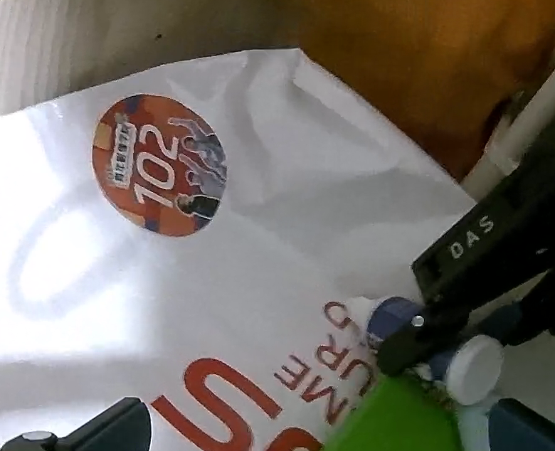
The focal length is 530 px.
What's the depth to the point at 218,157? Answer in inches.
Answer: It's 11.6 in away.
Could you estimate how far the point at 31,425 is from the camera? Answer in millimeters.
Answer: Around 157 mm.
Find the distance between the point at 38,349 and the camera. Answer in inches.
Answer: I'd estimate 7.0 in.
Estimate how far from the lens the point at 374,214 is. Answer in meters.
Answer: 0.265 m, roughly.
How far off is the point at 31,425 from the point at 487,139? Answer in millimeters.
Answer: Just about 308 mm.
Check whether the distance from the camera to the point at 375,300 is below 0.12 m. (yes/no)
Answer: No.
